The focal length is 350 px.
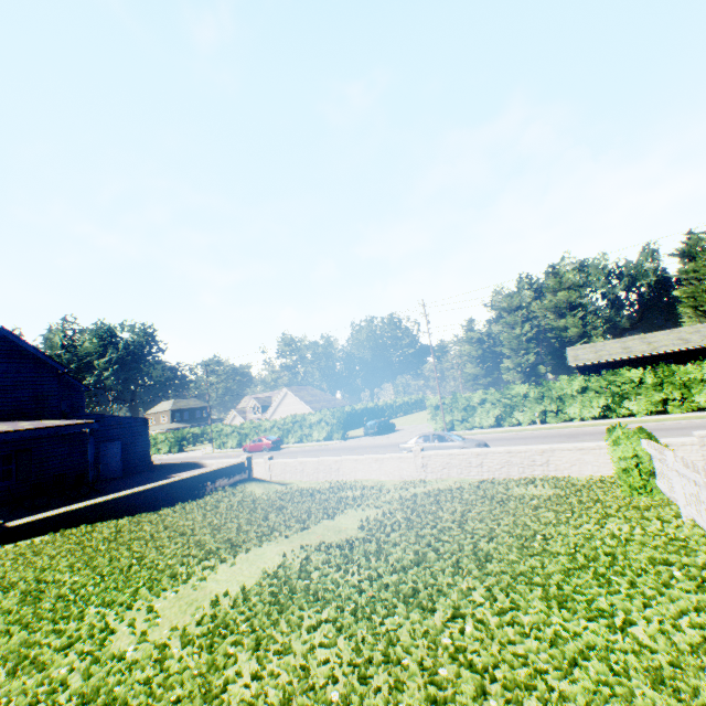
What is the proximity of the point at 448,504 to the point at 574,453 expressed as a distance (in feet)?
20.2

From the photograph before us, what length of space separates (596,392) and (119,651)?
3189 cm

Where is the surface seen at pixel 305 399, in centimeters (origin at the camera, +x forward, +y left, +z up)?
(5450, 741, -724)

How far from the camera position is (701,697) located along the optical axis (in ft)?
9.80

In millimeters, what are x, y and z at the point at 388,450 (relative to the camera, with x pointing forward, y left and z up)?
(26609, -2703, -7359)

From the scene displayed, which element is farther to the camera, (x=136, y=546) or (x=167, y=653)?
(x=136, y=546)

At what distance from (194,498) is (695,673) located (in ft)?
56.4

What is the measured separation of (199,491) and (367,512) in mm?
9726

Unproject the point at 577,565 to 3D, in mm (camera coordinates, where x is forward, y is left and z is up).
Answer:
(5434, -3455, -3269)

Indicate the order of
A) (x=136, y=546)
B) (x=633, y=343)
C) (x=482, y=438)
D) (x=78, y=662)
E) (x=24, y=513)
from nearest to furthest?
(x=78, y=662) < (x=136, y=546) < (x=24, y=513) < (x=482, y=438) < (x=633, y=343)

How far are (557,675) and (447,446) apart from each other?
16.0 meters

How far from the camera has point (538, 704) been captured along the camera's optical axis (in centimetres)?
323

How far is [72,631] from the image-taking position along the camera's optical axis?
16.8ft

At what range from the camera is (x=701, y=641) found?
358 cm

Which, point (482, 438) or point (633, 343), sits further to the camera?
point (633, 343)

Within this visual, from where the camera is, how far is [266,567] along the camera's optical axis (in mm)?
6676

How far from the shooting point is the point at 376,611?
15.6 ft

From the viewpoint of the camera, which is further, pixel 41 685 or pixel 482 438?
pixel 482 438

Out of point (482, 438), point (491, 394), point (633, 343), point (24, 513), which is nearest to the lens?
point (24, 513)

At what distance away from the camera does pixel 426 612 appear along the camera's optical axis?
4.55 meters

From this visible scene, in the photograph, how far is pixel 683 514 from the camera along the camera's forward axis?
22.8 ft

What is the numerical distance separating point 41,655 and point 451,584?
5670 mm

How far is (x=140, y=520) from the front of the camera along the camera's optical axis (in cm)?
1223
